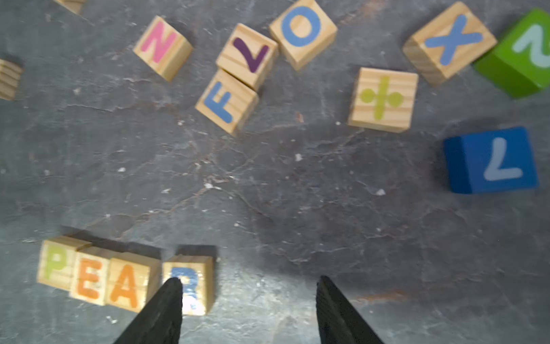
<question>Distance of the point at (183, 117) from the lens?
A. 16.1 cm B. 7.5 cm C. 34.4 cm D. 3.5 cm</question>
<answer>A</answer>
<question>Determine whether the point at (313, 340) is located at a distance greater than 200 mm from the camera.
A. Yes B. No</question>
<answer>B</answer>
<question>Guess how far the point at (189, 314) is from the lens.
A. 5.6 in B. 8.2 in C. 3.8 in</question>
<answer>A</answer>
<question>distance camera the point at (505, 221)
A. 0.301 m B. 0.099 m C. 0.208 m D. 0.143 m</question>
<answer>D</answer>
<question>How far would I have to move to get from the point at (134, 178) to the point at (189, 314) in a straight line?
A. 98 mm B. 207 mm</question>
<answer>A</answer>
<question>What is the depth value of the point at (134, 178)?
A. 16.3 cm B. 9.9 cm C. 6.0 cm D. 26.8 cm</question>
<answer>A</answer>
